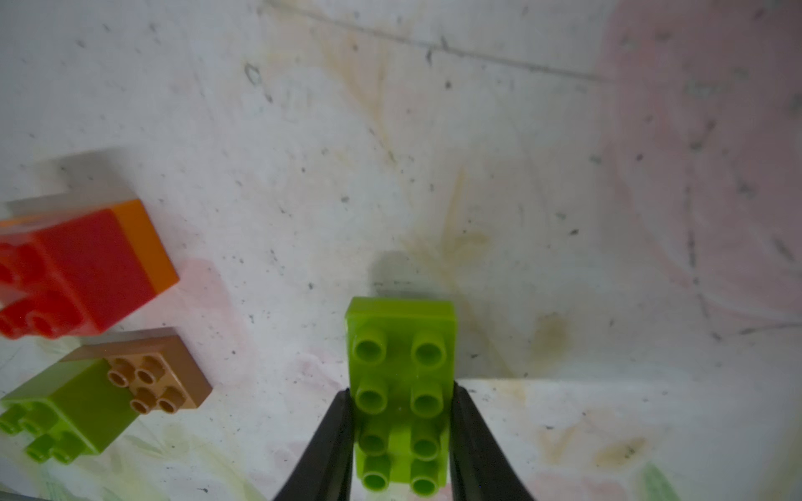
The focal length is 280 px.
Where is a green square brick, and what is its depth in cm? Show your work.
Position in the image: (402, 332)
Opposite edges: (351, 394), (451, 399)
Span in pixels = sqrt((451 - 351)**2 + (399 - 394)**2) = 100 px
Physical span ~ 3.0 cm
Distance from the camera = focal length * physical span / span in pixels = 280 * 3.0 / 100 = 8.4 cm
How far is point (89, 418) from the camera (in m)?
0.117
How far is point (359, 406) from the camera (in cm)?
8.3
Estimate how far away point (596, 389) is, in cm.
9.7
